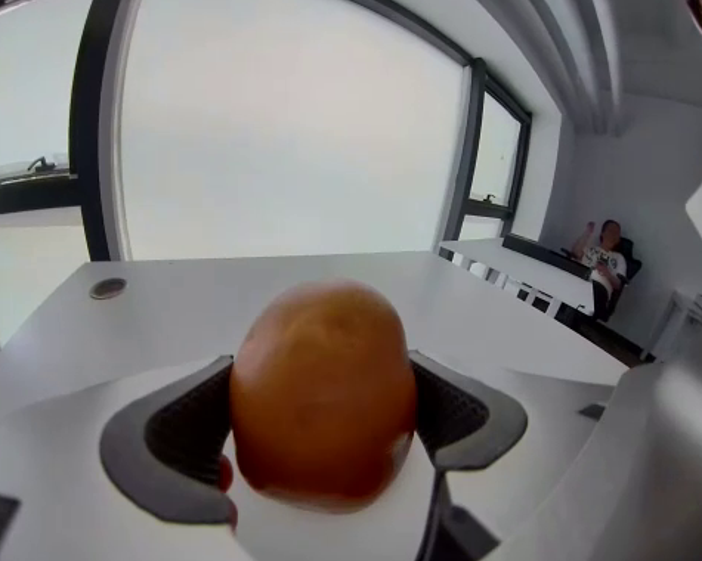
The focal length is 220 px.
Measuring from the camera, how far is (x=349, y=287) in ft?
0.299

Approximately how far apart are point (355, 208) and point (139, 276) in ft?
2.726

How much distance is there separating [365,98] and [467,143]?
2.297 ft

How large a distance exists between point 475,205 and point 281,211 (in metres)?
1.207

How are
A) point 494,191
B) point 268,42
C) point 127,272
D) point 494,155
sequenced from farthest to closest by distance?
point 494,191, point 494,155, point 268,42, point 127,272

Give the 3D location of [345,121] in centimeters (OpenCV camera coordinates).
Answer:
(-0.8, -61.3, 73.5)

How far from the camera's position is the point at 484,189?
4.545 feet

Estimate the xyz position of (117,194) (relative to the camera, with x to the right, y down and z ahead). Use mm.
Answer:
(-700, -240, 426)

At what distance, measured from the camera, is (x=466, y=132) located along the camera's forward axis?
3.452 feet

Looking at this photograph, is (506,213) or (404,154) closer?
(404,154)

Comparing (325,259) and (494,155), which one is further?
(494,155)

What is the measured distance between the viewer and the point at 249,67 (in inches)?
18.46

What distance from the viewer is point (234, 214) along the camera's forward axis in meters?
0.688

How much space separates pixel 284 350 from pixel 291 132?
812 millimetres

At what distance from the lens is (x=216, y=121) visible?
1.673 feet

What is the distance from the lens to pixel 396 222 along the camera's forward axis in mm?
1126

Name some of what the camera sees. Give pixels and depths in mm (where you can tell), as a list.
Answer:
- food (321, 390): 72 mm
- seated person (606, 256)

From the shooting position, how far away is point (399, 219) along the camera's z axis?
3.701ft
